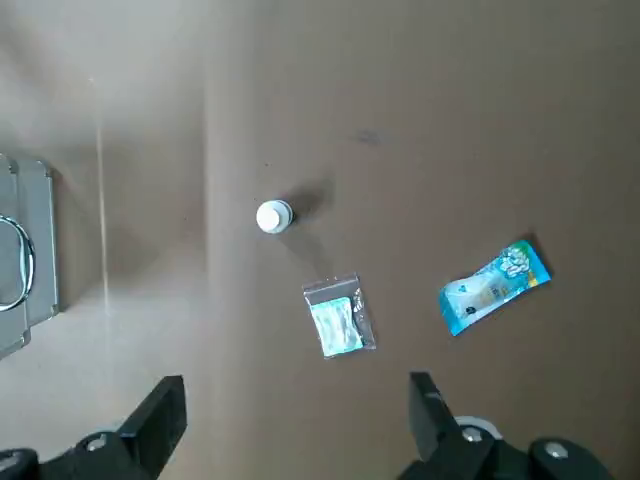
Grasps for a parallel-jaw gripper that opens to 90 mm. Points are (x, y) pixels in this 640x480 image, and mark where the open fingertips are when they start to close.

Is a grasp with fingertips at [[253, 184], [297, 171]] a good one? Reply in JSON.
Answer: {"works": false, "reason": "misses"}

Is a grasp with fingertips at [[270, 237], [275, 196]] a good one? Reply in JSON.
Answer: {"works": true}

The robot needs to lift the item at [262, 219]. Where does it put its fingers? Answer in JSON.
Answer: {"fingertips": [[264, 195], [282, 237]]}

